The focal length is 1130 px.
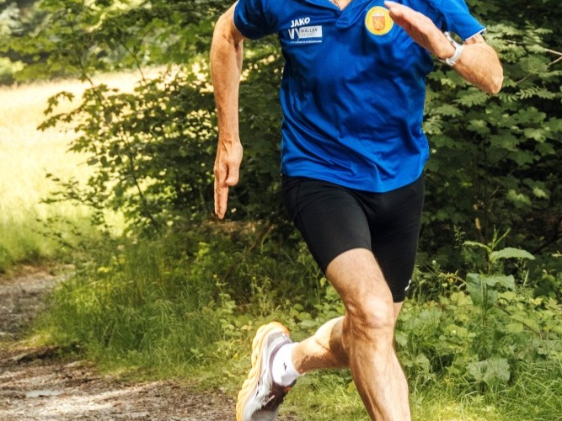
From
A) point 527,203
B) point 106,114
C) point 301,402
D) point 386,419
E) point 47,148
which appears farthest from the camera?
point 47,148

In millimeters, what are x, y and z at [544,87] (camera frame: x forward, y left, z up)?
(8400, -1972, 923)

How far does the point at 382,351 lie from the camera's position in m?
3.92

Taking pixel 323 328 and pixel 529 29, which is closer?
pixel 323 328

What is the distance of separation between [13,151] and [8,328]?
14.1 meters

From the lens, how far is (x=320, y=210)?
4052mm

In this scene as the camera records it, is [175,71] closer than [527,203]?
No

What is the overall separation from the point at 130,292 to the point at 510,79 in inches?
157

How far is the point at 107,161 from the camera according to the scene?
11.1m

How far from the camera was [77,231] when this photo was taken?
13.4m

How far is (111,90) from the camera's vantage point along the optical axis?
36.5 feet

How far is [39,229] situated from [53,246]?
13.9 inches

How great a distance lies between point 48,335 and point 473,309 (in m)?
5.07

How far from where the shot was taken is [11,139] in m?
27.4

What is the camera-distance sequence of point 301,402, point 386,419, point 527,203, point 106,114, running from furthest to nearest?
point 106,114
point 527,203
point 301,402
point 386,419

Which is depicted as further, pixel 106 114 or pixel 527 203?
pixel 106 114

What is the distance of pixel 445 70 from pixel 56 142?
19.0 metres

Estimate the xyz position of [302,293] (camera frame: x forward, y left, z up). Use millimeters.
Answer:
(9394, -176, -690)

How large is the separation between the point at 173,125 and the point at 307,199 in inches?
268

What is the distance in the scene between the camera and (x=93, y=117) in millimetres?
11003

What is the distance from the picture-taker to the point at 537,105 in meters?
10.1

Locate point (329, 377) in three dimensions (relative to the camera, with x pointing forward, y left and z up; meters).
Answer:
(7.27, -0.31, -1.08)

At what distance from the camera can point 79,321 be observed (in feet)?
33.7
